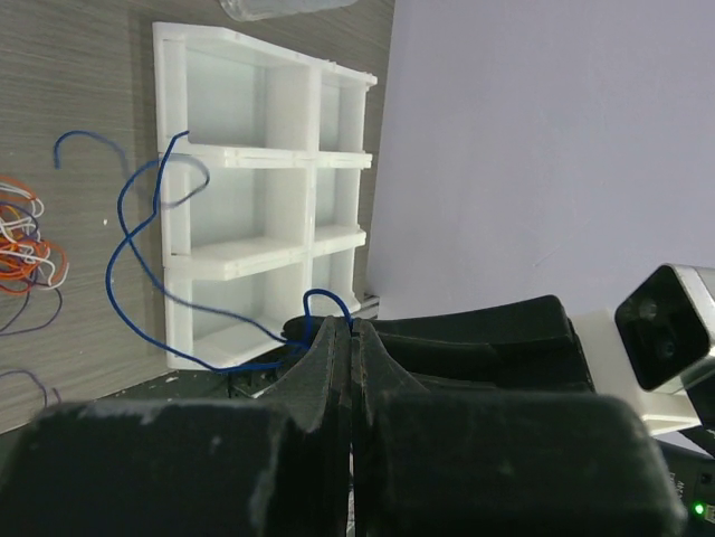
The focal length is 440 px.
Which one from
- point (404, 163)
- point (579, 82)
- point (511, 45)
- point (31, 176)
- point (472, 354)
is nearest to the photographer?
point (472, 354)

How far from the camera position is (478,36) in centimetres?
76.0

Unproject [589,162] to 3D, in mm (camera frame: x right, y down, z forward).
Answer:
(368, -172, 694)

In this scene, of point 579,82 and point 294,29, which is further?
point 579,82

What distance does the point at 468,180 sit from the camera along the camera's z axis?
805 mm

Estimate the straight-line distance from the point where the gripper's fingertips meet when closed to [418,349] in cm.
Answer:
4.6

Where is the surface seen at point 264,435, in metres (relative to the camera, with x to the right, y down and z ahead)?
(-0.007, 0.012, 0.032)

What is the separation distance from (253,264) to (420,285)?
0.456 m

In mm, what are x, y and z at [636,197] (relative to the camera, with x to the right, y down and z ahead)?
(425, -112, 665)

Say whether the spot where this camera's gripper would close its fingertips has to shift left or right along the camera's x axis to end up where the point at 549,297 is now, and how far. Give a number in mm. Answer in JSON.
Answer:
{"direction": "right", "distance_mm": 89}

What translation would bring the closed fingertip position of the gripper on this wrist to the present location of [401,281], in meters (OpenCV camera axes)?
(0.093, 0.004, 0.764)

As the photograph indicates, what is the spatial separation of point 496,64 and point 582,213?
0.293 m

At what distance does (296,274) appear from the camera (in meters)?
0.596

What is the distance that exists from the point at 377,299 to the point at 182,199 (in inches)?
21.97

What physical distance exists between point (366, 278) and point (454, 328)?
77.0 cm

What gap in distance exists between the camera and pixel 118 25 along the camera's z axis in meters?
0.409

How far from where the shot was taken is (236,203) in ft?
1.862

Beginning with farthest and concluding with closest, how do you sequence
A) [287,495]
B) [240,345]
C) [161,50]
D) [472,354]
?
[240,345] → [161,50] → [472,354] → [287,495]

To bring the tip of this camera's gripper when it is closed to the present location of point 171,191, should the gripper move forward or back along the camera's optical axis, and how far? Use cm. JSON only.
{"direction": "forward", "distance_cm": 30.2}

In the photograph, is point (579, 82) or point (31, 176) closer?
point (31, 176)

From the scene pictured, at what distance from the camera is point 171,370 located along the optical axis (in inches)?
21.27

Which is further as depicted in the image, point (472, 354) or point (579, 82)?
point (579, 82)

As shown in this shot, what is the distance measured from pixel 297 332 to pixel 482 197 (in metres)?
0.687

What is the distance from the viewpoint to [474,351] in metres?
0.183

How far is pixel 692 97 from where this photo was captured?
0.613m

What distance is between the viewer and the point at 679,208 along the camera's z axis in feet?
2.088

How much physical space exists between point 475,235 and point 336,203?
0.268 m
